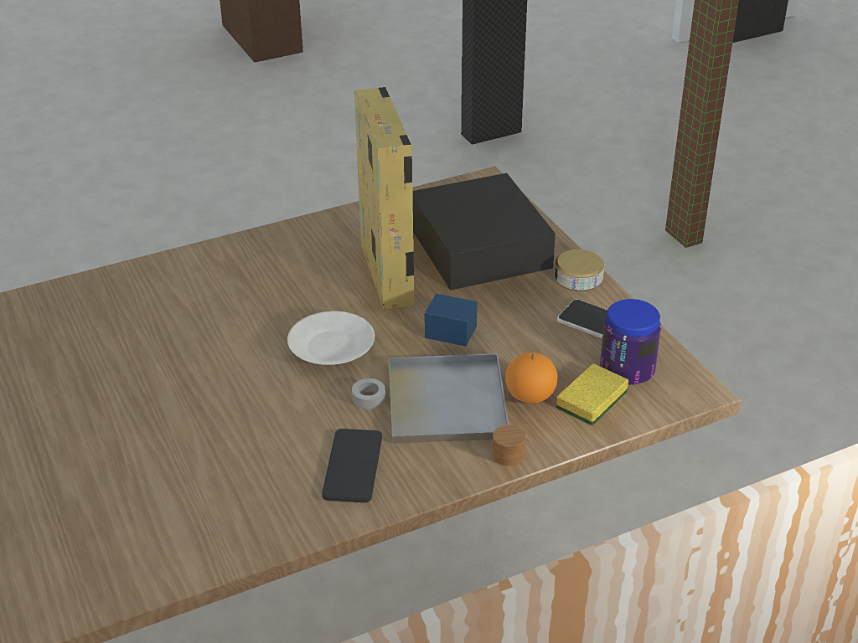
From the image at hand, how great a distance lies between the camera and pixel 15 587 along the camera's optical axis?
166.1cm

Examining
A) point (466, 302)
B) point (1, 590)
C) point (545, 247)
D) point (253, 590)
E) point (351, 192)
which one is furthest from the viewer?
point (351, 192)

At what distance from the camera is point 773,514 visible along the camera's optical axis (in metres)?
1.554

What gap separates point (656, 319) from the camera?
6.343 feet

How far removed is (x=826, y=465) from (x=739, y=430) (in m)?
1.594

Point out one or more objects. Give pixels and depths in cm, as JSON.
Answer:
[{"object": "cylinder", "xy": [509, 444], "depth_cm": 181.8}]

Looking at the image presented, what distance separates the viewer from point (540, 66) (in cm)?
474.5

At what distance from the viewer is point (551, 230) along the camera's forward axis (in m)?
2.198

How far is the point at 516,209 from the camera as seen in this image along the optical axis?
2.253 m

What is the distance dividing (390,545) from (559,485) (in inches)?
17.19

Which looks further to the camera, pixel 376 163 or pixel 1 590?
pixel 376 163

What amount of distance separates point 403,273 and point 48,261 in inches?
76.96

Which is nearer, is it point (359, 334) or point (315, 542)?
point (315, 542)

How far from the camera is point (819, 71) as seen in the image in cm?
469.9

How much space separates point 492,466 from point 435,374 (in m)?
0.222

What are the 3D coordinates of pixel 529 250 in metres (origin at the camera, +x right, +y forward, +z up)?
(0.174, 2.195, 0.123)

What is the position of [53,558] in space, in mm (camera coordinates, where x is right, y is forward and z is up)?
(-505, 1700, -319)

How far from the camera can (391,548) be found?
282.0 centimetres
